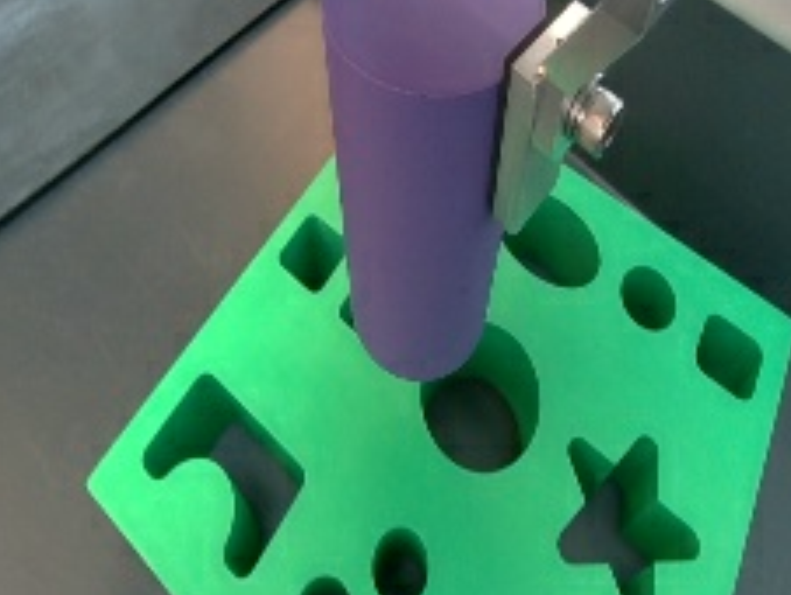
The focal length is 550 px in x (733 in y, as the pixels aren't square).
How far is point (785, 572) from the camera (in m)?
0.26
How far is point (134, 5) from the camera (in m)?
0.37
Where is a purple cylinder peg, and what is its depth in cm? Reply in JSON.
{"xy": [425, 12], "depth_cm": 11.7}
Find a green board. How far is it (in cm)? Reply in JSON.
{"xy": [638, 386], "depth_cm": 24.3}
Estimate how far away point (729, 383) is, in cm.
27.3
